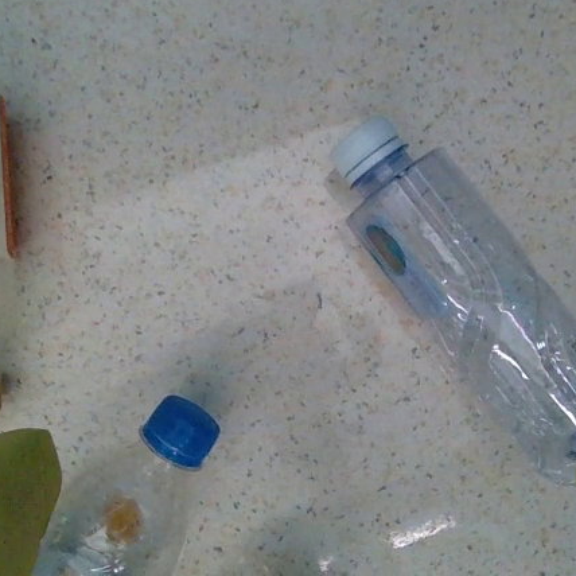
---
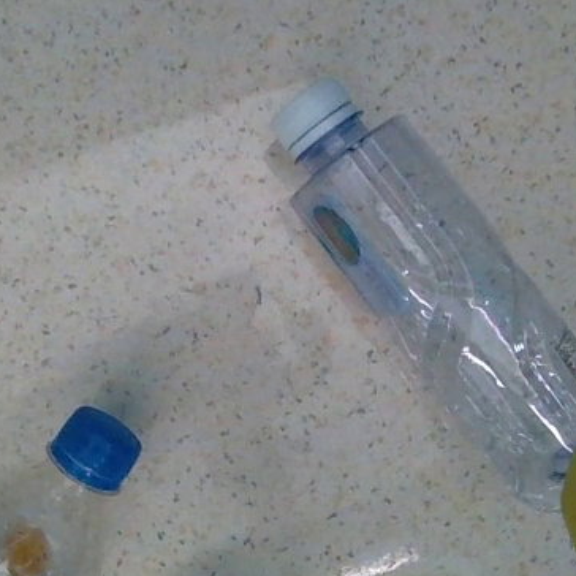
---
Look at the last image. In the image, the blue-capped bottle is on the left.
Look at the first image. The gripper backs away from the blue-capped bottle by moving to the right.
